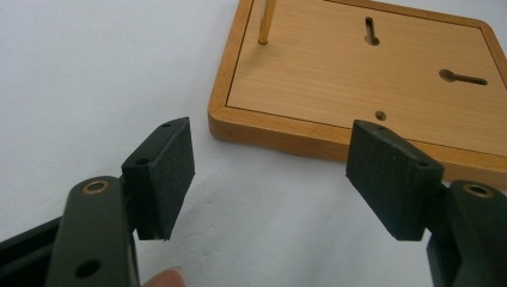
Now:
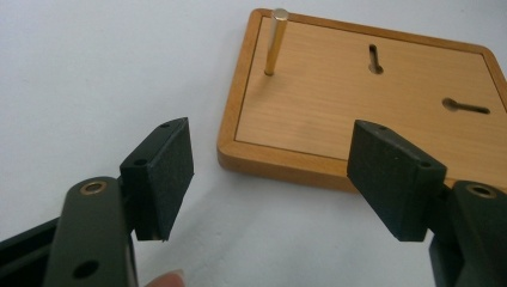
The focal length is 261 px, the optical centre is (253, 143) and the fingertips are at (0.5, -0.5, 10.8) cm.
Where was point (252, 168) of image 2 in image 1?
[245, 135]
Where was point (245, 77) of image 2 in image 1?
[238, 45]
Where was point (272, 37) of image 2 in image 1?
[264, 8]
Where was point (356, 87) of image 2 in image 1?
[352, 57]
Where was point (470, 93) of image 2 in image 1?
[468, 65]
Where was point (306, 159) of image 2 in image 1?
[300, 125]
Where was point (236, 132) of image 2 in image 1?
[227, 98]
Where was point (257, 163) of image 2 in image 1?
[250, 128]
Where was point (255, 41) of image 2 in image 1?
[248, 11]
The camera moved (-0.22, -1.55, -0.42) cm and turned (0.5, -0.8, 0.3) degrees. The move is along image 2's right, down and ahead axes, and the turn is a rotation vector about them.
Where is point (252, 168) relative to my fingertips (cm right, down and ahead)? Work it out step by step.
In image 1: (245, 135)
Lens distortion: small
Without the rotation = (245, 135) rotated by (-0.5, 0.8, -0.3) degrees = (249, 137)
Shift in y = 137 - 168 = -31 px
Pixels from centre = 137 - 143 = -6 px
Depth = (focal length * move down - pixels from centre * move ahead) / shift = (261 * (-1.55) - (-6) * (-0.42)) / (-31) = (-404.55 - 2.52) / (-31) = -407.07 / (-31) = 13.1 cm
Right of the camera = (x - centre x) * depth / focal length = (252 - 253) * 13.1 / 261 = -0.1 cm
Down from the camera = (y - centre y) * depth / focal length = (168 - 143) * 13.1 / 261 = 1.3 cm
Offset = (right, down, depth) - fingertips = (-0.1, 1.3, 13.1) - (0.5, -0.5, 10.8) = (-0.6, 1.8, 2.3) cm
Between the fingers? no
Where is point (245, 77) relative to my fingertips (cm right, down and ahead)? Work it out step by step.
In image 1: (238, 45)
Lens distortion: small
Without the rotation = (238, 45) rotated by (-0.5, 0.8, -0.3) degrees = (241, 48)
Shift in y = 48 - 77 = -29 px
Pixels from centre = 48 - 143 = -95 px
Depth = (focal length * move down - pixels from centre * move ahead) / shift = (261 * (-1.55) - (-95) * (-0.42)) / (-29) = (-404.55 - 39.9) / (-29) = -444.45 / (-29) = 15.3 cm
Right of the camera = (x - centre x) * depth / focal length = (245 - 253) * 15.3 / 261 = -0.5 cm
Down from the camera = (y - centre y) * depth / focal length = (77 - 143) * 15.3 / 261 = -3.9 cm
Offset = (right, down, depth) - fingertips = (-0.5, -3.9, 15.3) - (0.5, -0.5, 10.8) = (-1.0, -3.4, 4.5) cm
Between the fingers? no
